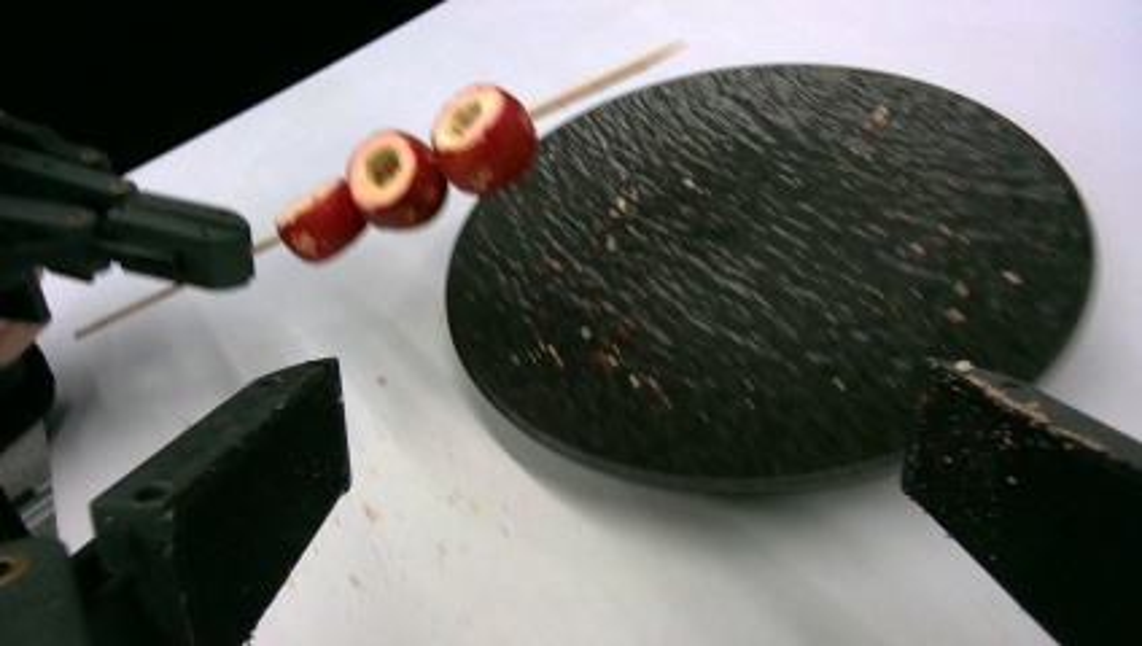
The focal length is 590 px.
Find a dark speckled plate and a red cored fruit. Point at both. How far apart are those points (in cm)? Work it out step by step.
Dark speckled plate: pixel (782, 230), depth ≈ 21.5 cm
Red cored fruit: pixel (486, 141), depth ≈ 16.2 cm
Offset across the image ≈ 10.3 cm
Depth offset = 21.5 - 16.2 = 5.3 cm
Distance = √(offset across the image² + depth offset²) = √(10.3² + 5.3²) = 11.6 cm
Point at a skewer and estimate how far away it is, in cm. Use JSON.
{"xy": [596, 84], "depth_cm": 34.2}
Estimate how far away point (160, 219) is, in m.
0.191
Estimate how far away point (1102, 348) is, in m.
0.167
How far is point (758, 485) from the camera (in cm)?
14.5
